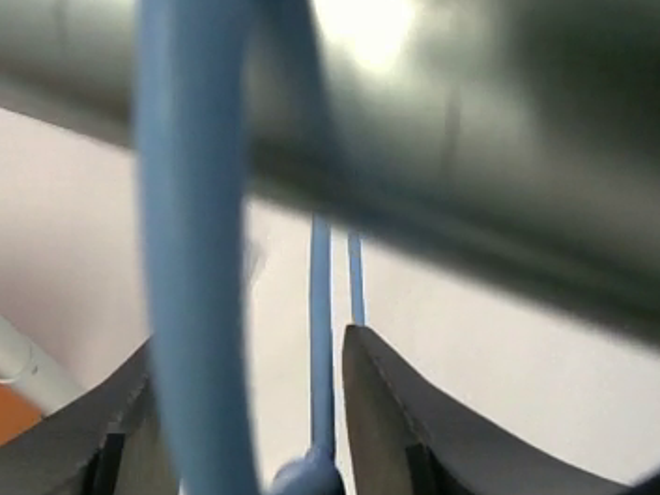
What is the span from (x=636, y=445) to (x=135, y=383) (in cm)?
49.6

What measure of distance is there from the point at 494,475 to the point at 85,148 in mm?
662

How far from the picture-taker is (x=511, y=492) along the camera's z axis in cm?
6.9

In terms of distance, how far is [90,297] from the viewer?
601mm

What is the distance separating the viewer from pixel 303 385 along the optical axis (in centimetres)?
55.8

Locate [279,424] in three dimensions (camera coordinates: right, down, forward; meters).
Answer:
(-0.038, 0.132, 0.544)

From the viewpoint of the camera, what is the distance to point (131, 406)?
97 mm

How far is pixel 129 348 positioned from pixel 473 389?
26.8cm

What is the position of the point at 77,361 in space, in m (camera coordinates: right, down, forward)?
(-0.203, 0.091, 0.573)

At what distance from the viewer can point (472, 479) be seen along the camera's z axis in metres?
0.074

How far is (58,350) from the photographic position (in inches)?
22.77

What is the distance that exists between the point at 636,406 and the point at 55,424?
52.1 centimetres

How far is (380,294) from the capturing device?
0.590 metres

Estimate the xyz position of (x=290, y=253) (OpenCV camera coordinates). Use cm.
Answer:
(-3.4, 0.5, 61.2)

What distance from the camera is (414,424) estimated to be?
3.64 inches

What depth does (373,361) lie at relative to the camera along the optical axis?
0.390ft

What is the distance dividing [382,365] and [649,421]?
0.477 m

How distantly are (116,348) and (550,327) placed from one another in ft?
1.111
